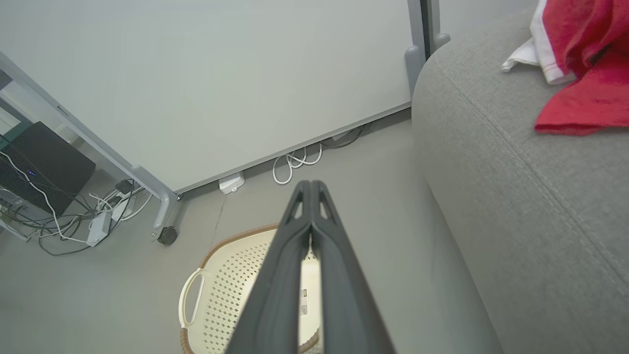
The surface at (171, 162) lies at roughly 82.8cm from the camera.
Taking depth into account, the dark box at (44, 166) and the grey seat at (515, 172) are 224.1cm apart.
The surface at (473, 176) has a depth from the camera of 25.9cm.
